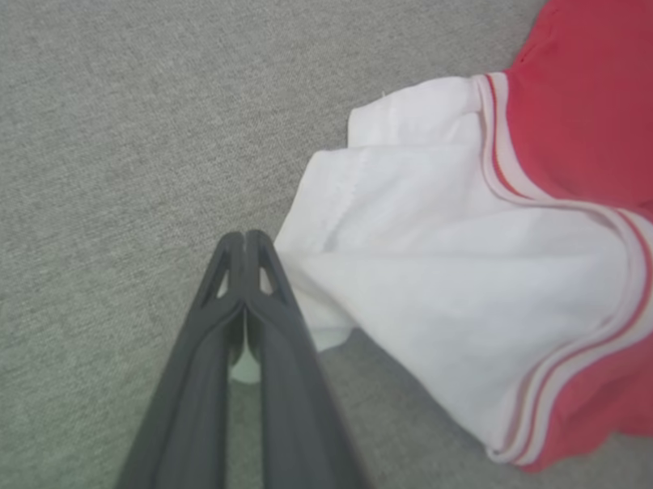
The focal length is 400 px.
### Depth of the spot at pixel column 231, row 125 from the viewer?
about 14.5 centimeters

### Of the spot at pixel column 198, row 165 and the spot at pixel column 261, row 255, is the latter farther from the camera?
no

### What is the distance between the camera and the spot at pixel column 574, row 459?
about 13.4 centimeters

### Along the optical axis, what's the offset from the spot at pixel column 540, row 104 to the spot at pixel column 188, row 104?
about -2.3 centimeters

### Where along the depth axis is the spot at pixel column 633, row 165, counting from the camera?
about 15.8 centimeters

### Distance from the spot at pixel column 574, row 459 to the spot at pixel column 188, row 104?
about 17.6 centimeters

